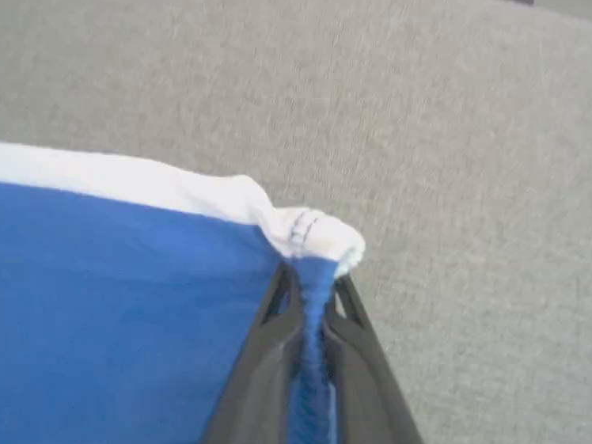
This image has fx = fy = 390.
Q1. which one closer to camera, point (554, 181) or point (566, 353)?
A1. point (566, 353)

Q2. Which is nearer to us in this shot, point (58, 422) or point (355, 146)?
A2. point (58, 422)

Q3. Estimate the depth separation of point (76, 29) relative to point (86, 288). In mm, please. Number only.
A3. 63

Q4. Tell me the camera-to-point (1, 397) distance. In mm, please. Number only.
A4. 135

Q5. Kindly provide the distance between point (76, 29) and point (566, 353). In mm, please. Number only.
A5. 285

